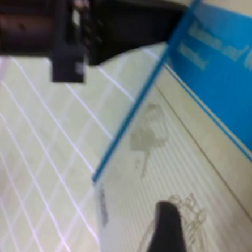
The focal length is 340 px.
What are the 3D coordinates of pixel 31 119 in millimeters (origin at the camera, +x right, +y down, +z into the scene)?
(-120, -9, 431)

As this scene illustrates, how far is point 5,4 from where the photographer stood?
0.202m

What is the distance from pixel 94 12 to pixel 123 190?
13.4 centimetres

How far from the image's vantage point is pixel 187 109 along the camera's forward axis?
0.215 m

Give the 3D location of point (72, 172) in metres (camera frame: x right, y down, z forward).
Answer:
(-0.054, 0.047, 0.344)

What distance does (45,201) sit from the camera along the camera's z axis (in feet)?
1.234

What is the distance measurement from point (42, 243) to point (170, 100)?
0.230 m

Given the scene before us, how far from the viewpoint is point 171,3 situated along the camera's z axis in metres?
0.240

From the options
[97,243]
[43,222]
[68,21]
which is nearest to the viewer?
[68,21]

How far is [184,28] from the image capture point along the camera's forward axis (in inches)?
9.19

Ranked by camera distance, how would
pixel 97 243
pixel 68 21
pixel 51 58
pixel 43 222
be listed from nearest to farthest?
pixel 51 58 < pixel 68 21 < pixel 97 243 < pixel 43 222

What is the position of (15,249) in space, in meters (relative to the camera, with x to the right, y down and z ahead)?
(-0.133, 0.149, 0.410)

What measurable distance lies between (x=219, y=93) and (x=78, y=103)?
0.194 meters

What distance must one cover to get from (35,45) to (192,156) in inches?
4.72

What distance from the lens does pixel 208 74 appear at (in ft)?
0.665

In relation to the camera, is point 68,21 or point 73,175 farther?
point 73,175

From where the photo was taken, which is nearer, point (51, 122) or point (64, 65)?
point (64, 65)

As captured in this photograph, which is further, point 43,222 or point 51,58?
point 43,222

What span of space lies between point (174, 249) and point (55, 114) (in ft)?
1.047

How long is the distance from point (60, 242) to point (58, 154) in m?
0.092

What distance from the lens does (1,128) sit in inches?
19.56

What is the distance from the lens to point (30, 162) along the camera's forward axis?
41.6 cm

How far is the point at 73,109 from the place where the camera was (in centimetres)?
36.2
